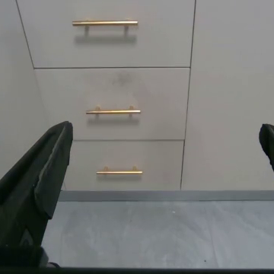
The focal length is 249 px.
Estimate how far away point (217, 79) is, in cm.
65.2
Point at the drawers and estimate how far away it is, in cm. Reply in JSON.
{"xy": [113, 91], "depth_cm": 67.0}
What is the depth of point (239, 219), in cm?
88.8
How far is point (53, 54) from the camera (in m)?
0.609
